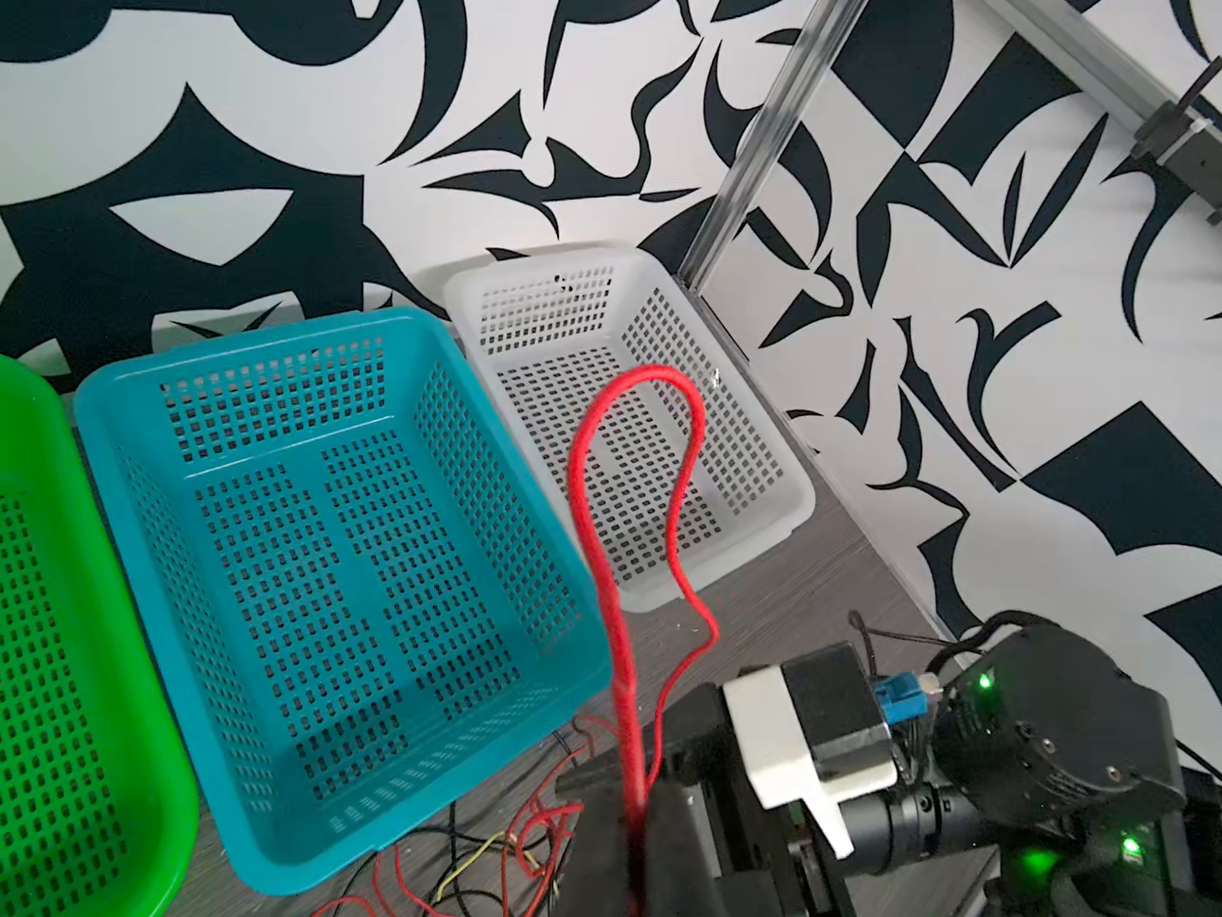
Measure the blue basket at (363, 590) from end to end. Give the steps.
Real span ≈ 35.1 cm
Edge pixels: (269, 332), (440, 807)
Span in pixels = √((440 − 269)² + (807 − 332)²) = 505 px
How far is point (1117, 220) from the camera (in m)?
0.562
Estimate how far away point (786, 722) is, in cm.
20.1
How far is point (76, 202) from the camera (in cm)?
41.7
